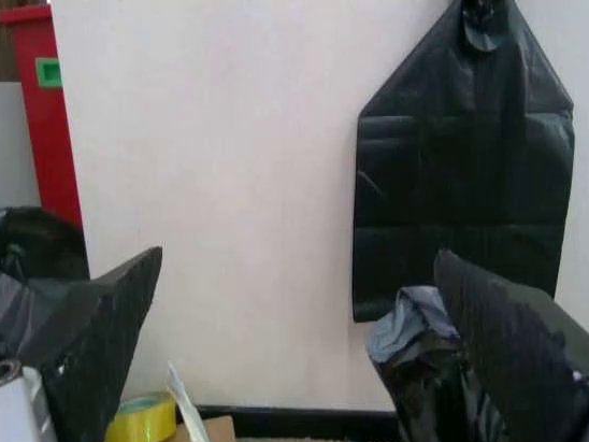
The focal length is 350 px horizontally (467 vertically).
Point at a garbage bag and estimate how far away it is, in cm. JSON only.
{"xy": [465, 137], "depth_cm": 48.3}
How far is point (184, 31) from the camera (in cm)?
49.7
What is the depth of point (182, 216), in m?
0.569
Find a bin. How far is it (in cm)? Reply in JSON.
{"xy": [30, 24], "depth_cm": 63.7}
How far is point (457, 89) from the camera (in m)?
0.465
